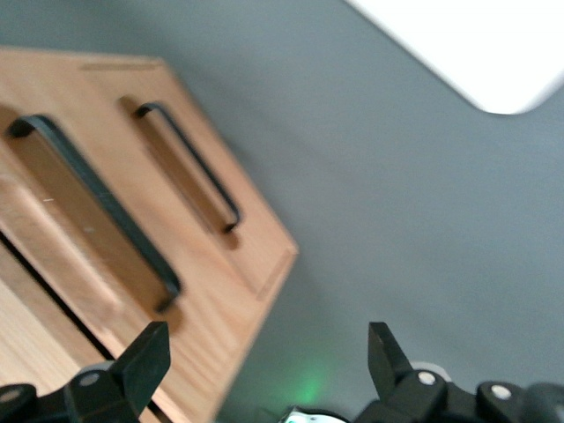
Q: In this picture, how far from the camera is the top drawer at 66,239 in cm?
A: About 23.0cm.
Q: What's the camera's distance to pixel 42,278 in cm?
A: About 21.5cm.
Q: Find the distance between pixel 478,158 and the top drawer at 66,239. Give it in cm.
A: About 43.8cm.
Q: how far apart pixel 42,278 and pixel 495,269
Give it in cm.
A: About 50.5cm.
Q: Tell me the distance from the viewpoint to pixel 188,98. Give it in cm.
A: About 48.8cm.
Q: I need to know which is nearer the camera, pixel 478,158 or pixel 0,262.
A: Pixel 0,262.
